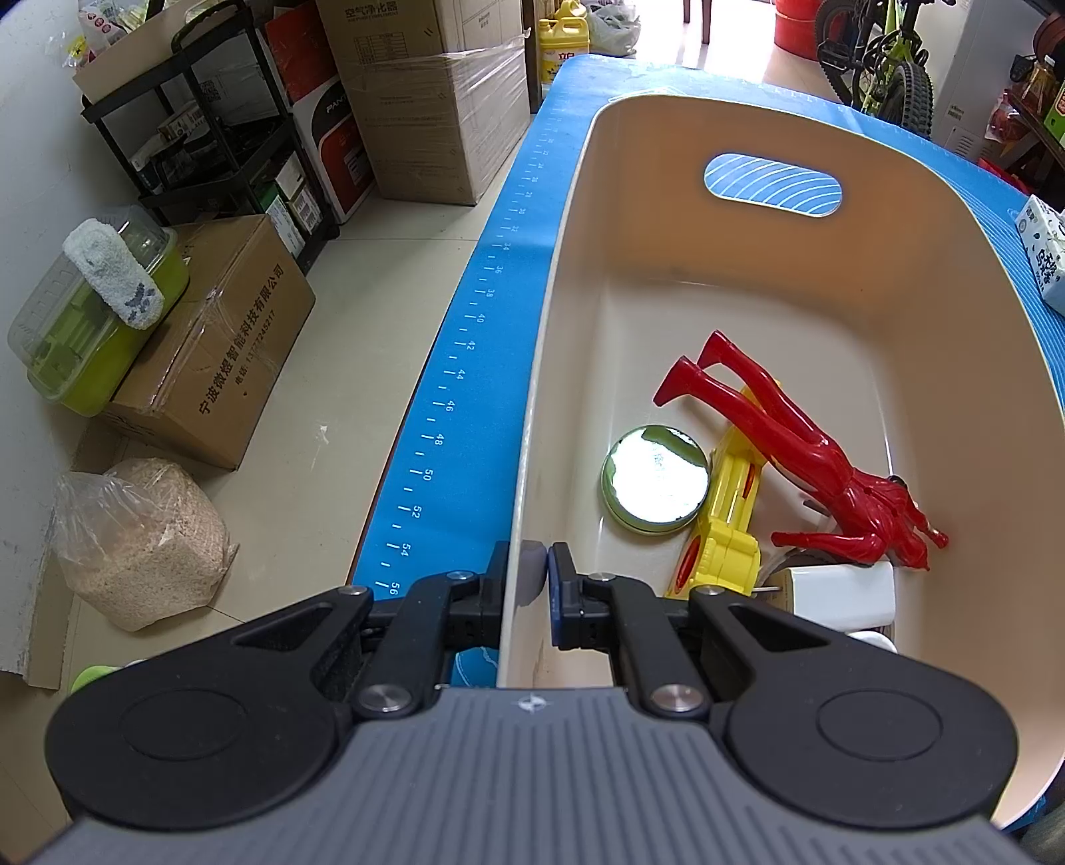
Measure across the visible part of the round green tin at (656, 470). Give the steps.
True span ≈ 4.9 cm
Edge pixels: (640, 532), (668, 426)
Span in pixels = √((668 − 640)² + (532 − 426)²) = 110 px
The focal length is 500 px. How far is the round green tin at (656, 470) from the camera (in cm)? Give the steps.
Depth = focal length × true span ÷ span in pixels = 500 × 4.9 ÷ 110 = 22.3 cm
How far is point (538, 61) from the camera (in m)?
1.05
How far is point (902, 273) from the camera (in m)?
0.22
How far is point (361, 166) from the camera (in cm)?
95.5
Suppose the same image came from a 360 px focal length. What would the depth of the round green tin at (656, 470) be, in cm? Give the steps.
Depth = focal length × true span ÷ span in pixels = 360 × 4.9 ÷ 110 = 16.0 cm
